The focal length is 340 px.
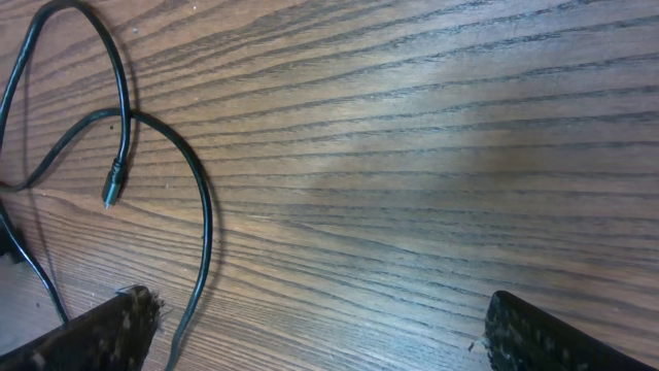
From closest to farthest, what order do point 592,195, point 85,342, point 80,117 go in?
point 85,342 < point 592,195 < point 80,117

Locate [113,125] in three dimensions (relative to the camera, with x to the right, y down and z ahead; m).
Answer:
(-0.137, -0.038, 0.214)

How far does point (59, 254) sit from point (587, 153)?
360mm

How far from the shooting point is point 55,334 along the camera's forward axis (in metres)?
0.066

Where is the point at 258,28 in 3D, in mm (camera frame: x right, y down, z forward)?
(-32, -75, 160)

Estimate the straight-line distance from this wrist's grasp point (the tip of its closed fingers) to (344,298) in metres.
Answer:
0.086

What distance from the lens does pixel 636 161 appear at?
0.382 feet

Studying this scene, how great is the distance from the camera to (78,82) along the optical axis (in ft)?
0.714

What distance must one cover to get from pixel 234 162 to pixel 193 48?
6.4 centimetres

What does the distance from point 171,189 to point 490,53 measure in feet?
0.611

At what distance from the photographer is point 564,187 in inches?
4.98

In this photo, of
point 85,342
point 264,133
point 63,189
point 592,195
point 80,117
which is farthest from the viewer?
point 63,189

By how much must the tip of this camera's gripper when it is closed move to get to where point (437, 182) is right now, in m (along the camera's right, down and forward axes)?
(0.048, -0.035, 0.050)

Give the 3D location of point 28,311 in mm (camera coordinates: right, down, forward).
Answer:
(-287, 123, 319)

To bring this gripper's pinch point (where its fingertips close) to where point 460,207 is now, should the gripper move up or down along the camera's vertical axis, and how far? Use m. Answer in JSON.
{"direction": "up", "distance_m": 0.025}

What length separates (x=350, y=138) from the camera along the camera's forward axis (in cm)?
15.5

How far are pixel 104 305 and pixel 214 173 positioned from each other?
118 millimetres

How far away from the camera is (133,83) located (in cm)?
19.9

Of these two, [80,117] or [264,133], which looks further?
[80,117]

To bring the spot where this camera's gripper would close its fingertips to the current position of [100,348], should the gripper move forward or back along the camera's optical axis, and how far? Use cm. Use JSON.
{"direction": "back", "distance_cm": 2.2}

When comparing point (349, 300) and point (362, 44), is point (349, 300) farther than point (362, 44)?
Yes

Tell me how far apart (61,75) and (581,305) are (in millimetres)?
319

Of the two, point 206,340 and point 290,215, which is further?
point 206,340

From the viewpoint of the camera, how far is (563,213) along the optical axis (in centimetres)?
12.9

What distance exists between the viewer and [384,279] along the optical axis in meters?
0.165

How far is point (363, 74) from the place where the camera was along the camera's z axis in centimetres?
14.6

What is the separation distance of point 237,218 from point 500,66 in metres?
0.150
